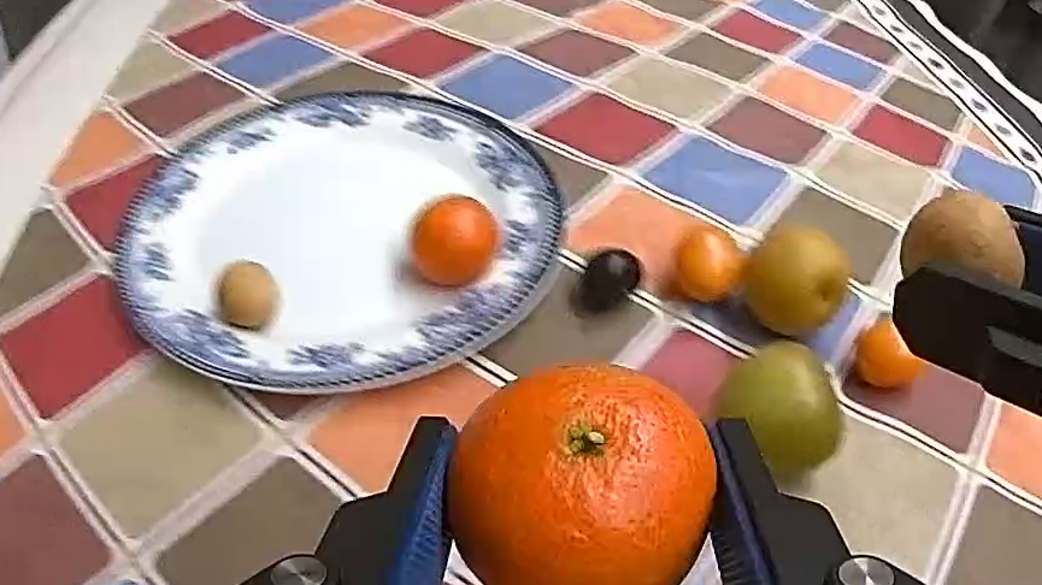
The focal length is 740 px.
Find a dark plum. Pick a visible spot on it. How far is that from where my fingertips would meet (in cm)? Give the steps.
Where the fingertips would meet: at (579, 444), depth ≈ 13.1 cm
Dark plum: at (611, 278), depth ≈ 31.6 cm
Ahead = object depth - fingertip depth = 31.6 - 13.1 = 18.5 cm
Right of the fingertips ≈ 1.3 cm
Down from the fingertips ≈ -2.3 cm
Distance = √(ahead² + right² + down²) = √(18.5² + 1.3² + (-2.3)²) = 18.7 cm
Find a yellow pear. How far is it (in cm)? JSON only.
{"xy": [798, 278], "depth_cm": 30.0}
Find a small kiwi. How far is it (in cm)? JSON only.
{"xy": [249, 294], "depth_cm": 27.9}
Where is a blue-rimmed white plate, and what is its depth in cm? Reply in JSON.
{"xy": [229, 360], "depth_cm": 26.5}
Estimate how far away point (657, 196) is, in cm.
39.5
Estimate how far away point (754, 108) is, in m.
0.486
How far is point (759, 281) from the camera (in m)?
0.308
